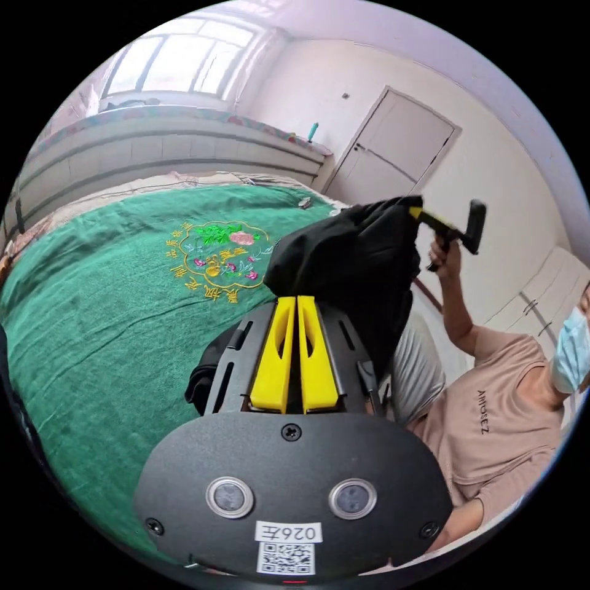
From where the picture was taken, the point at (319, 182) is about two hundred forty-three centimetres away.
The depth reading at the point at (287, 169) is one hundred eighty-four centimetres.
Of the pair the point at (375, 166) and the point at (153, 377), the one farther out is the point at (375, 166).
